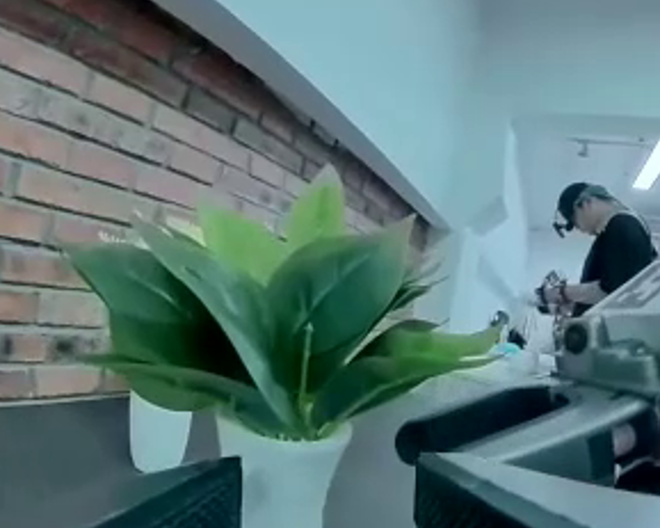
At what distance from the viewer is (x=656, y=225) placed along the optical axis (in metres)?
3.933

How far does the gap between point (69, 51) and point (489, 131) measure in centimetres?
184.3

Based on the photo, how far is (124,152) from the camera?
1.721ft

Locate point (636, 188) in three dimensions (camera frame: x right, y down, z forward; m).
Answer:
(3.790, -1.015, 3.416)

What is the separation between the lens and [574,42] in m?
1.534

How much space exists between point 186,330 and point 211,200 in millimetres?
623

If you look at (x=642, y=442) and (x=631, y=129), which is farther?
(x=631, y=129)

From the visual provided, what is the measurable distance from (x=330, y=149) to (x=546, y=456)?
98.0cm

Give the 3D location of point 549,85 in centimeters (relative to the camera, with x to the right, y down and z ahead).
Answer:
(117.8, -99.2, 158.9)

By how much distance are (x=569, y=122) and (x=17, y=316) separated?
2289 mm

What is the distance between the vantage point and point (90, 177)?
483mm

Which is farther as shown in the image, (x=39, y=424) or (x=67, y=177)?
(x=67, y=177)

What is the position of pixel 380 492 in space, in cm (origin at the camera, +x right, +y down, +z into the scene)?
(6.9, 31.7, 41.5)

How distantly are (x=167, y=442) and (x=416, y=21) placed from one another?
1.447 metres

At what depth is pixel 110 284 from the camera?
10.8cm

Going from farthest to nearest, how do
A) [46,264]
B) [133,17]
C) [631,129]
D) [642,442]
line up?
1. [631,129]
2. [133,17]
3. [46,264]
4. [642,442]

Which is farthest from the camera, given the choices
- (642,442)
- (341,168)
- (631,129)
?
(631,129)

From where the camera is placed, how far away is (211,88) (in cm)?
64.6

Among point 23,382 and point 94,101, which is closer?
point 23,382

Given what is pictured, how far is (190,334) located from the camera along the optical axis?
11.4cm

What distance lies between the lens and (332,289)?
11.9cm

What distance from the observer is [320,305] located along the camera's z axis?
0.388ft

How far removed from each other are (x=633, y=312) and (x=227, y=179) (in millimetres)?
710
